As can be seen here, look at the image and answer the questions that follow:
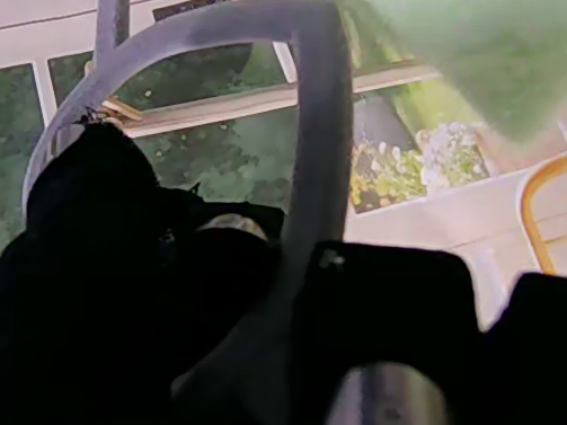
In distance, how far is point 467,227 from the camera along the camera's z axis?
566 mm

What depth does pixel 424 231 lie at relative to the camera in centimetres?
55.4

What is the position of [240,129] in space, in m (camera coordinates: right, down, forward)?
(-0.039, -0.073, 0.536)

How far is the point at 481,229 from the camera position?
0.57 metres

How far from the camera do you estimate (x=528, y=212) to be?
0.58m

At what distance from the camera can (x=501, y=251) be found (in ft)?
1.86

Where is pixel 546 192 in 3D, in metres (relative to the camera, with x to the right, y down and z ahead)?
(0.225, -0.019, 0.590)

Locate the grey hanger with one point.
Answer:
(309, 109)

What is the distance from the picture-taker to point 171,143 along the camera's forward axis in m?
0.52

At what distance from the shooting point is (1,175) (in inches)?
19.02

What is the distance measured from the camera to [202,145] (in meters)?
0.52
